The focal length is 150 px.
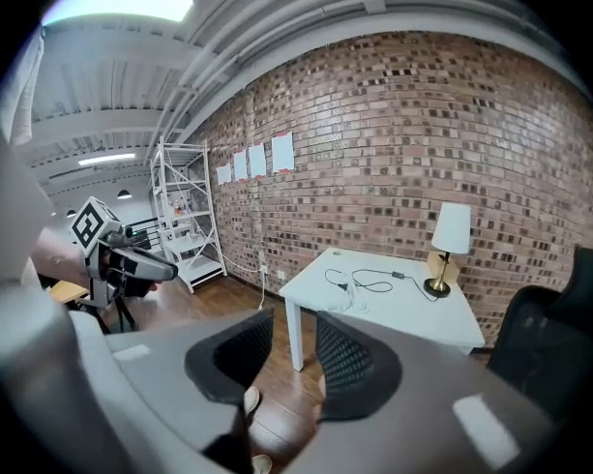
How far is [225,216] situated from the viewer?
5.721 ft

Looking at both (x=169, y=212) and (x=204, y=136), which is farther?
(x=204, y=136)

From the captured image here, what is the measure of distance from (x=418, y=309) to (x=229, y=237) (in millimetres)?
1946

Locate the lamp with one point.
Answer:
(449, 237)

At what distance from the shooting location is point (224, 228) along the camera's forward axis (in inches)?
72.29

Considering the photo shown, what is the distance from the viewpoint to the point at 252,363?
2.80 inches

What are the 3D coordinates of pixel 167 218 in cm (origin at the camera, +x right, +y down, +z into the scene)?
(-149.5, -22.6, 137.2)

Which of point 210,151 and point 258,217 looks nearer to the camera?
point 258,217

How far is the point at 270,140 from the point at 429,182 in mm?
1202

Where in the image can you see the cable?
(364, 285)

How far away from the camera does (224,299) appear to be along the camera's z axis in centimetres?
160.3

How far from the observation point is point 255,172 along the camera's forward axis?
129.1cm

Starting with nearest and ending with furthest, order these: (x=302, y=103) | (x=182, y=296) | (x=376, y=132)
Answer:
(x=376, y=132) < (x=302, y=103) < (x=182, y=296)

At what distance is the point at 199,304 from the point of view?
58.64 inches

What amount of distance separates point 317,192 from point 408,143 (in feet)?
2.17

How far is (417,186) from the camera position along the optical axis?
66.9cm

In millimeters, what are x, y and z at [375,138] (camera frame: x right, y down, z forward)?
(474, -592, 719)

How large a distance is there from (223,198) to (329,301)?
171.1 centimetres

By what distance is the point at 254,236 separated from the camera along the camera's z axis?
1.52 m
